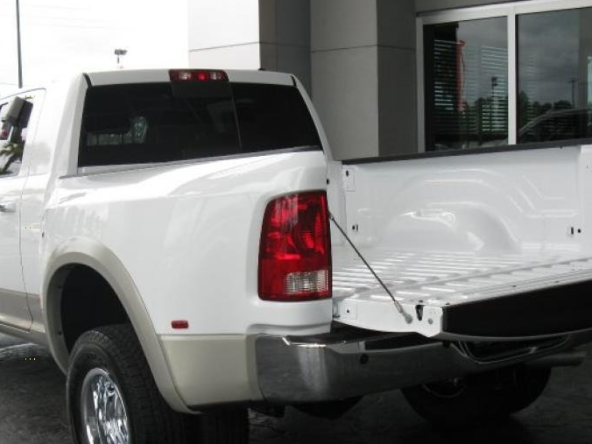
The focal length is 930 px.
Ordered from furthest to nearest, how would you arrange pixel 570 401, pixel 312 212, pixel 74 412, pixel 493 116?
pixel 493 116 → pixel 570 401 → pixel 74 412 → pixel 312 212

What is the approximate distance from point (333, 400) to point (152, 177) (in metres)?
1.15

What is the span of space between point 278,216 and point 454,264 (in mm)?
1288

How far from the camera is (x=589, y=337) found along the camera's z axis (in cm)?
400

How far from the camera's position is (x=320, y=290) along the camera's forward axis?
3274 mm

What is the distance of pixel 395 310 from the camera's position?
123 inches

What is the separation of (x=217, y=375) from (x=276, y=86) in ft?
7.81

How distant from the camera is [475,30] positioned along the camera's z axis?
950cm

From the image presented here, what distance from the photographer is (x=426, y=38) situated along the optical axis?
10029 millimetres

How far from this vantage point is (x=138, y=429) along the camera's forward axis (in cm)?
369

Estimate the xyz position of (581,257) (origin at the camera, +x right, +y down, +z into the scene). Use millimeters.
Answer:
(1279, 161, 4173)

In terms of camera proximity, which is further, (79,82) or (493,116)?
(493,116)

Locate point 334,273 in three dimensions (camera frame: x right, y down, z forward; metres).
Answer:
(0.18, 0.24, 4.34)

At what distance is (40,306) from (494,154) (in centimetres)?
240

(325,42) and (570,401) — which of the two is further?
(325,42)

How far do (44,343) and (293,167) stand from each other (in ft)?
7.42

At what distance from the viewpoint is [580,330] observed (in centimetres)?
353

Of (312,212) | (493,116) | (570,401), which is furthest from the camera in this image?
(493,116)

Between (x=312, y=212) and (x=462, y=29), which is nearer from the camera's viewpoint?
(x=312, y=212)

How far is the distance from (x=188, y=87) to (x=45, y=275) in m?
1.32

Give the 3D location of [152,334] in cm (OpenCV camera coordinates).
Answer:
(-55, 43, 357)

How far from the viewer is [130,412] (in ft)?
12.2

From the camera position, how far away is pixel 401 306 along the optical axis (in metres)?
3.11
